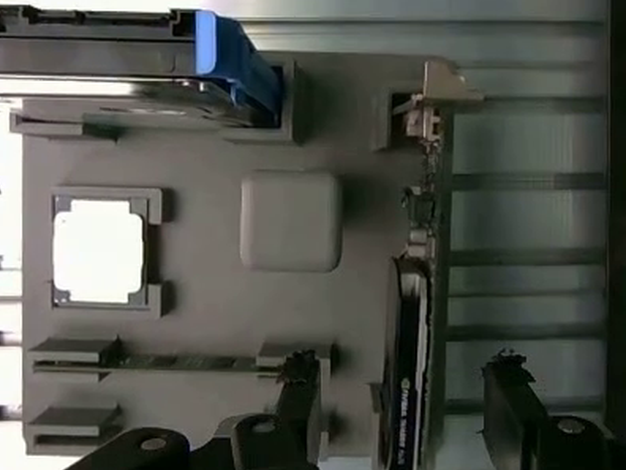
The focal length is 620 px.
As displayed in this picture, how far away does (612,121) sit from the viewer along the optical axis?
11.51 inches

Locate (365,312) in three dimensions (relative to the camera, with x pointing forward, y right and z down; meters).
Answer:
(0.324, 0.028, 0.040)

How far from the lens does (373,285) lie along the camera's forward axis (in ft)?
1.056

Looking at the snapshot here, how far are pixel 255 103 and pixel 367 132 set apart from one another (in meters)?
0.095

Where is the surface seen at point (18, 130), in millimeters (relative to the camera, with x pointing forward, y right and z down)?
(286, -131, -47)

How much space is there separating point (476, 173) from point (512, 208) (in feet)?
0.086

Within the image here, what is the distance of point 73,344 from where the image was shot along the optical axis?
321 mm

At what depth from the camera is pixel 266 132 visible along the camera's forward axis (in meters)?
0.278

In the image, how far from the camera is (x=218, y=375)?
0.306 meters

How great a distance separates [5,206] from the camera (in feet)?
1.109

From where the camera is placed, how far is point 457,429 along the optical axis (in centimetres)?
33.1

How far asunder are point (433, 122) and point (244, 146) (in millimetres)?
117

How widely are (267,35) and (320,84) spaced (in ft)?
0.125

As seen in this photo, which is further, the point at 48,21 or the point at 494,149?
the point at 494,149

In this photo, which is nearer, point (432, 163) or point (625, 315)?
point (432, 163)

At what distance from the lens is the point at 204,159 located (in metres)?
0.320

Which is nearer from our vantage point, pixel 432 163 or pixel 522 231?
pixel 432 163

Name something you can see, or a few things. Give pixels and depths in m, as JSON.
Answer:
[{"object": "gpu", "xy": [410, 347], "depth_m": 0.246}]
